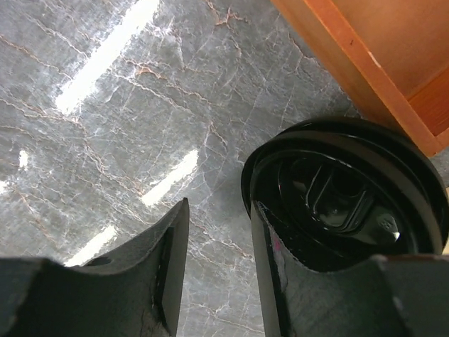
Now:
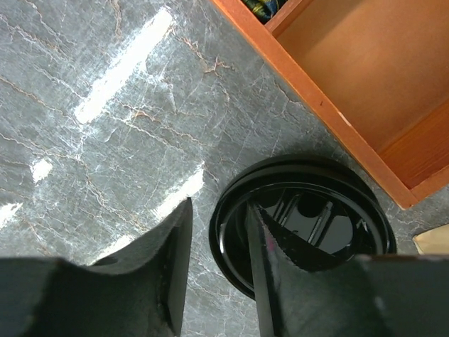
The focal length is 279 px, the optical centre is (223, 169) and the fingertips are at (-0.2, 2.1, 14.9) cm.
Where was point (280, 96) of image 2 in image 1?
[294, 51]
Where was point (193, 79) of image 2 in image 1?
[203, 32]
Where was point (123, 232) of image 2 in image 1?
[124, 201]
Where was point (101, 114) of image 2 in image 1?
[102, 70]
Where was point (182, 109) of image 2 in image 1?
[190, 66]
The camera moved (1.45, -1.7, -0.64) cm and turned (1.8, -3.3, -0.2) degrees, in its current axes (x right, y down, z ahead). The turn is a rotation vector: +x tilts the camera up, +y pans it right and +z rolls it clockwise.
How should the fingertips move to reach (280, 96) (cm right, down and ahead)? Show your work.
Same point in image 1: (294, 51)
Lens distortion: small
With the camera's turn undone = (294, 51) rotated by (-1.8, 3.3, 0.2) degrees = (311, 60)
Disparity in y = 60 − 96 = -36 px
Pixels from centre = 60 − 169 = -109 px
Depth = (focal length × move down − pixels from centre × move ahead) / disparity = (279 × (-1.7) − (-109) × (-0.64)) / (-36) = (-474.3 − 69.76) / (-36) = -544.06 / (-36) = 15.1 cm
Right of the camera = (x − centre x) × depth / focal length = (280 − 223) × 15.1 / 279 = 3.1 cm
Down from the camera = (y − centre y) × depth / focal length = (96 − 169) × 15.1 / 279 = -4.0 cm
Offset = (right, down, depth) − fingertips = (3.1, -4.0, 15.1) − (-0.2, 2.1, 14.9) = (3.3, -6.1, 0.2) cm
Would the fingertips close on that exact spot? no
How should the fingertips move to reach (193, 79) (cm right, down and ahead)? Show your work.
Same point in image 1: (203, 32)
Lens distortion: small
With the camera's turn undone = (203, 32) rotated by (-1.8, 3.3, 0.2) degrees = (220, 43)
Disparity in y = 43 − 79 = -36 px
Pixels from centre = 43 − 169 = -126 px
Depth = (focal length × move down − pixels from centre × move ahead) / disparity = (279 × (-1.7) − (-126) × (-0.64)) / (-36) = (-474.3 − 80.64) / (-36) = -554.94 / (-36) = 15.4 cm
Right of the camera = (x − centre x) × depth / focal length = (193 − 223) × 15.4 / 279 = -1.7 cm
Down from the camera = (y − centre y) × depth / focal length = (79 − 169) × 15.4 / 279 = -5.0 cm
Offset = (right, down, depth) − fingertips = (-1.7, -5.0, 15.4) − (-0.2, 2.1, 14.9) = (-1.5, -7.1, 0.5) cm
Would the fingertips close on that exact spot? no
